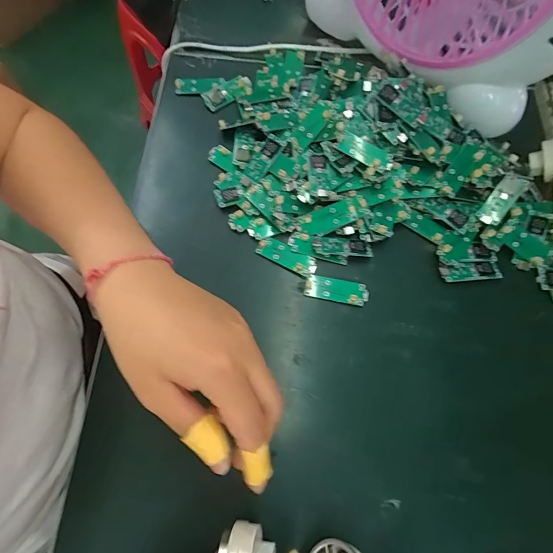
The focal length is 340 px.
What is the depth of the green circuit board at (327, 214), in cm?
29.1
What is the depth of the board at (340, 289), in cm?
28.2
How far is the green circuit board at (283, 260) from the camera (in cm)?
28.8
